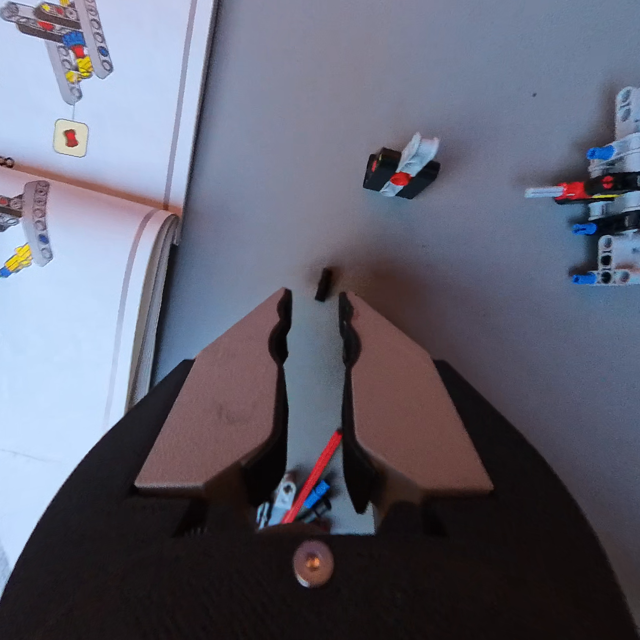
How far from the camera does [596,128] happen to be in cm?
17.3

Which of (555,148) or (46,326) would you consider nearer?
(46,326)

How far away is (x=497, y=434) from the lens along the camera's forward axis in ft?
0.241

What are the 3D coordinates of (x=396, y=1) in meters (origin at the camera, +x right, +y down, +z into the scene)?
(0.035, -0.146, 0.160)

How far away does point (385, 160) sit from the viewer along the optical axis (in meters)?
0.135

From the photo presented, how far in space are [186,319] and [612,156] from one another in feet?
0.680

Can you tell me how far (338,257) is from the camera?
0.164 meters

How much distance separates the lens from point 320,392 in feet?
0.549

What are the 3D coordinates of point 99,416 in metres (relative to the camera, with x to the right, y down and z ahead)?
(-0.091, 0.040, 0.139)

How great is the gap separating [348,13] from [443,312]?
0.475 ft

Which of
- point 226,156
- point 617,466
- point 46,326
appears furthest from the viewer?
point 617,466

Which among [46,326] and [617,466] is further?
[617,466]

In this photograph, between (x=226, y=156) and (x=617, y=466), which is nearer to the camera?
(x=226, y=156)

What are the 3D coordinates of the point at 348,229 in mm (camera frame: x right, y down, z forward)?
(14, -43, 164)

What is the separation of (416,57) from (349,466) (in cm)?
18.2

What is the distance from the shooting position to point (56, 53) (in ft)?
0.469

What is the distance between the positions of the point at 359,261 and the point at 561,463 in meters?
0.153

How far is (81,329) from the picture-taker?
5.23 inches

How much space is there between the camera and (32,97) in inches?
5.64

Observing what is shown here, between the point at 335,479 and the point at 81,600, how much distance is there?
0.454 ft

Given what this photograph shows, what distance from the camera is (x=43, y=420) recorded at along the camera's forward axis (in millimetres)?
139

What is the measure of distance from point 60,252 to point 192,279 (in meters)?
0.049

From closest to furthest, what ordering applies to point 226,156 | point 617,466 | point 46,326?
point 46,326 → point 226,156 → point 617,466
